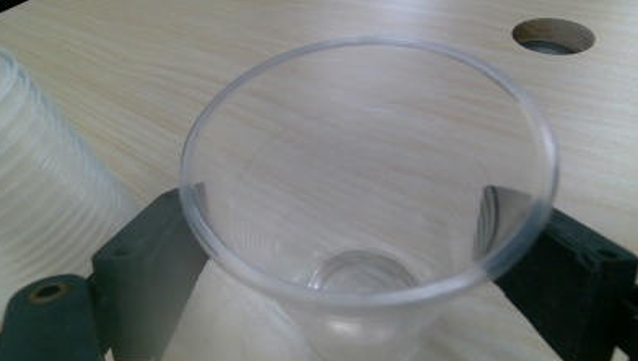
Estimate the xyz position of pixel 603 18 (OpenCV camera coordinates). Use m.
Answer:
(0.201, -0.115, 0.254)

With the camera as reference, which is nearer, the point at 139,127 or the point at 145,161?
the point at 145,161

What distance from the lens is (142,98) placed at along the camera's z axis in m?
0.254

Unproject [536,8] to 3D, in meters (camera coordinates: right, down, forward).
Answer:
(0.166, -0.131, 0.273)

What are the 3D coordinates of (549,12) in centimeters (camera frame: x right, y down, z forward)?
(17.3, -12.7, 26.8)

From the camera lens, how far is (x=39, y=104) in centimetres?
11.6

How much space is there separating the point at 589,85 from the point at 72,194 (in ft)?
0.884

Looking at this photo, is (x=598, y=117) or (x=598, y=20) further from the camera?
(x=598, y=20)

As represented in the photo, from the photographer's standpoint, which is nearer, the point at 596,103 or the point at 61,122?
the point at 61,122

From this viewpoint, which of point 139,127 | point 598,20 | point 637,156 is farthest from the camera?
point 598,20

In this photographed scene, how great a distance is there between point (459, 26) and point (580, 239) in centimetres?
24.2

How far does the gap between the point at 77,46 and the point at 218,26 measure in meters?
0.138

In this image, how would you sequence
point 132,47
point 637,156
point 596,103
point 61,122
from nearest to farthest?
point 61,122, point 637,156, point 596,103, point 132,47

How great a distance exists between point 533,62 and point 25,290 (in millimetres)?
272

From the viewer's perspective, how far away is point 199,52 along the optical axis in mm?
288

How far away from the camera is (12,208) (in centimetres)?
10.7

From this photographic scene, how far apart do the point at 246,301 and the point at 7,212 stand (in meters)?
0.087

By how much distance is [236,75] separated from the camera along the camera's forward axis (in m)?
0.259

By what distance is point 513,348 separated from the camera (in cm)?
12.5

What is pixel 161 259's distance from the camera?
7.0 cm

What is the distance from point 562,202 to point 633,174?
39mm

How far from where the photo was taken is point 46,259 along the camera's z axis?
0.122 metres

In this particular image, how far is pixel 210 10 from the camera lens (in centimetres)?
34.1
